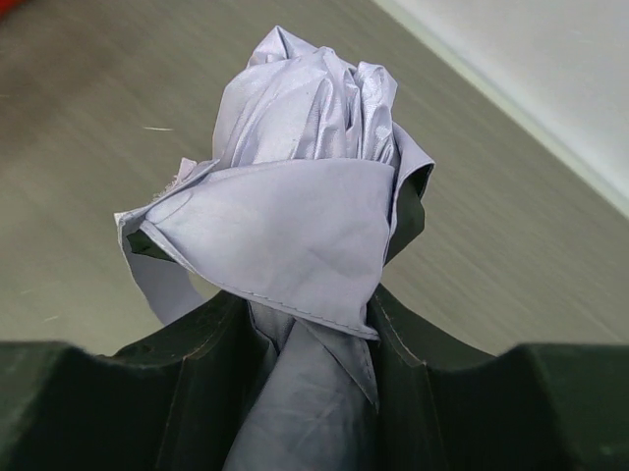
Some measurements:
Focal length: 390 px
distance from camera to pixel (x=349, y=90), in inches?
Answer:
Roughly 4.4 in from the viewpoint.
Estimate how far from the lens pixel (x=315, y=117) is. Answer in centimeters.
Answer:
10.2 cm.
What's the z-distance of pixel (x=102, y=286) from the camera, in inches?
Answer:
14.4 in from the camera.
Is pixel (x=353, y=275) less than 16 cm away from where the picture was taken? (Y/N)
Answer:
Y
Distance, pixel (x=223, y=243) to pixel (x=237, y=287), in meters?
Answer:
About 0.010 m.
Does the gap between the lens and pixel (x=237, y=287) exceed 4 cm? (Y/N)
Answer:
Y
